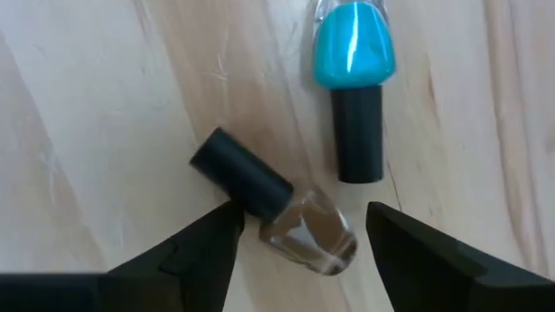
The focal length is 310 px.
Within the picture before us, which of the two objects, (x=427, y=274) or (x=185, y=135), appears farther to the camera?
(x=185, y=135)

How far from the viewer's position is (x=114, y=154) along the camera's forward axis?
0.317 ft

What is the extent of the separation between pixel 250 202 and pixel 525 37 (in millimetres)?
115

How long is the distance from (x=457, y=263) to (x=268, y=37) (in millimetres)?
81

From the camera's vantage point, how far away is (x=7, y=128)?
0.091 meters

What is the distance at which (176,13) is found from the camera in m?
0.093

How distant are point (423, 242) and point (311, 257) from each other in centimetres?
3.6

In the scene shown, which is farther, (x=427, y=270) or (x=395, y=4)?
(x=395, y=4)

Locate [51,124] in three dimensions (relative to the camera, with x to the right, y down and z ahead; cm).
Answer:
(-7.0, -1.0, 9.2)

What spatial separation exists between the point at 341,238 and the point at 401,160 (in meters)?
0.038

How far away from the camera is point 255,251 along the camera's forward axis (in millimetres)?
109

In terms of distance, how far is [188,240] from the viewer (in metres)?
0.072

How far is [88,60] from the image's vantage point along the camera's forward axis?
91 mm

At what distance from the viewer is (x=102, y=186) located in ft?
0.320

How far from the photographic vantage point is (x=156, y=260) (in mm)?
62

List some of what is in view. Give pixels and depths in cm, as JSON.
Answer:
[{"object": "black cap", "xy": [357, 136], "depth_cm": 9.4}]

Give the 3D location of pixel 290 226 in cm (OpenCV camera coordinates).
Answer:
(0.4, 2.2, 9.5)
